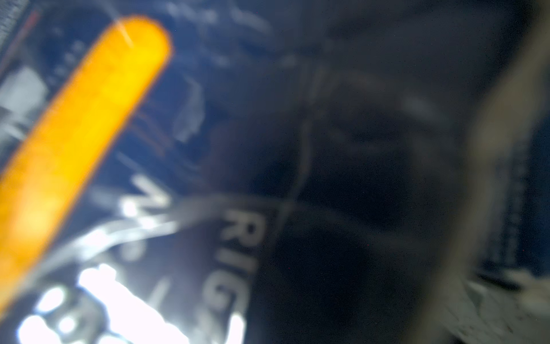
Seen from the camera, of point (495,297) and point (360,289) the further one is point (495,297).
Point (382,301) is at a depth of 0.078 metres.
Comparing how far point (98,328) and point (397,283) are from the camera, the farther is point (397,283).
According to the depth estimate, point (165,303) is 0.085 metres from the camera.
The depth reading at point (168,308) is 0.079 metres.
